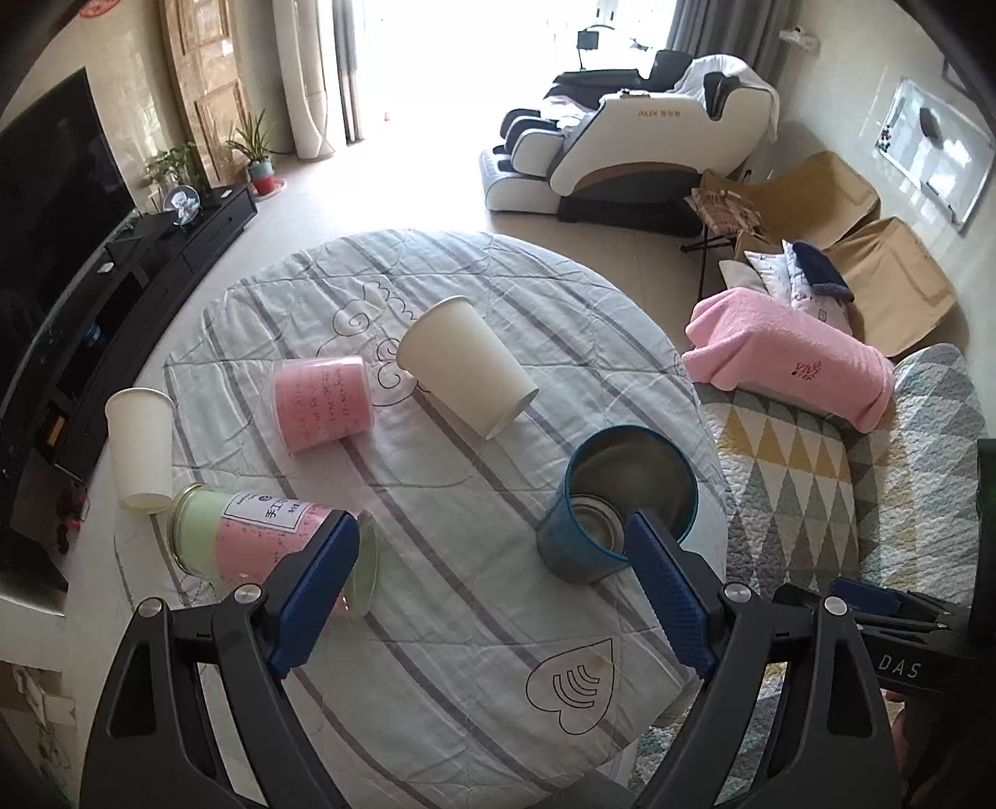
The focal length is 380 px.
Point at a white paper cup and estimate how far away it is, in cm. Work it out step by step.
Position in the image: (447, 349)
Edge pixels: (419, 318), (516, 415)
Size in pixels = √((516 - 419)² + (415 - 318)²) = 137 px
Real size ≈ 9.2 cm
Depth = focal length · real size / size in pixels = 380 · 9.2 / 137 = 25.5 cm
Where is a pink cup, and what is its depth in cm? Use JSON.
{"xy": [319, 397], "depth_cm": 23.6}
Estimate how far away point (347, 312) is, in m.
0.34
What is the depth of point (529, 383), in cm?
26.0
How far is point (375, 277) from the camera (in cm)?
36.3
